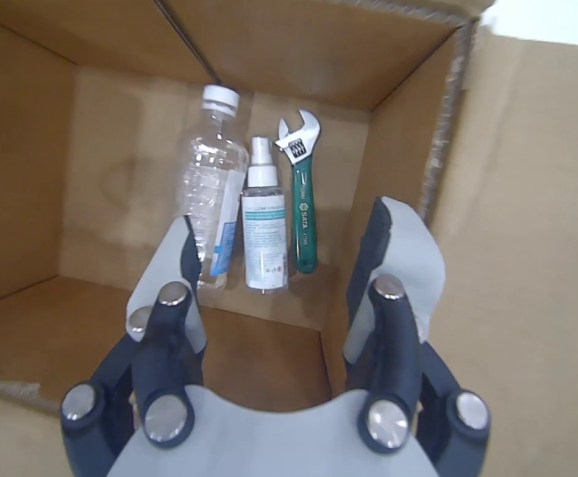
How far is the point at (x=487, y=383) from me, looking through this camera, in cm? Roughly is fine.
~13 cm

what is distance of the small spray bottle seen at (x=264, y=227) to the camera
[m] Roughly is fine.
~0.26 m

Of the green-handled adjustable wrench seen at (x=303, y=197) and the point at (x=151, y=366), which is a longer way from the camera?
the green-handled adjustable wrench seen at (x=303, y=197)

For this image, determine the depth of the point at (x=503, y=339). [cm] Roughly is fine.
~13 cm

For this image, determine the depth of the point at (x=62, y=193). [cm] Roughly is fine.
~29 cm

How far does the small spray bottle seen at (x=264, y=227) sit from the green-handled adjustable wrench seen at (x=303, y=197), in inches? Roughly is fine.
~2 in

